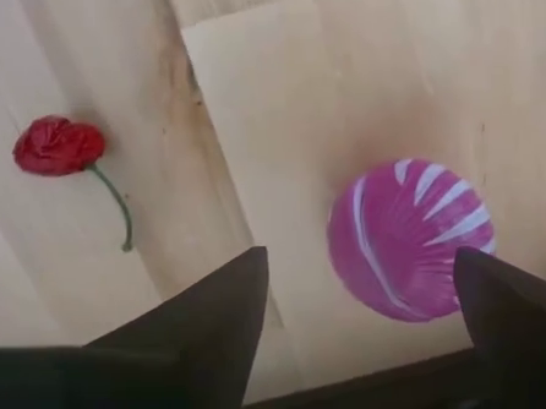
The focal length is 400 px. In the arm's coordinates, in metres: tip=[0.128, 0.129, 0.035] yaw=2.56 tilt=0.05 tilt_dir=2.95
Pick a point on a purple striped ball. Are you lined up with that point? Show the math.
Purple striped ball: pixel (410, 213)
Spot straight below the gripper: (361, 232)
Error right in the image ≈ 0.014 m
Error up in the image ≈ 0.007 m
Image right, in the arm's axes = (cos(yaw), sin(yaw)) = (cos(2.56), sin(2.56)) = (-0.836, 0.549)
Image up, in the arm's axes = (-sin(yaw), cos(yaw)) = (-0.549, -0.836)
Move = error right · image right + error up · image up = 0.014 · (-0.836, 0.549) + 0.007 · (-0.549, -0.836) = (-0.016, 0.002) m
New position = tip + move = (0.128, 0.129) + (-0.016, 0.002) = (0.112, 0.131) m
Distance to move = √((-0.016)² + 0.002²) = 0.016 m
Lined up (within 0.02 m)? 0.016 < 0.02, so yes
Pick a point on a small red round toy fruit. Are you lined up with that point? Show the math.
Small red round toy fruit: pixel (59, 146)
Spot straight below the gripper: (361, 232)
Error right in the image ≈ -0.095 m
Error up in the image ≈ 0.025 m
Image right, in the arm's axes = (cos(yaw), sin(yaw)) = (cos(2.56), sin(2.56)) = (-0.836, 0.549)
Image up, in the arm's axes = (-sin(yaw), cos(yaw)) = (-0.549, -0.836)
Move = error right · image right + error up · image up = -0.095 · (-0.836, 0.549) + 0.025 · (-0.549, -0.836) = (0.066, -0.073) m
New position = tip + move = (0.128, 0.129) + (0.066, -0.073) = (0.194, 0.056) m
Distance to move = √(0.066² + (-0.073)²) = 0.098 m
Lined up (within 0.02 m)? 0.098 ≥ 0.02, so no
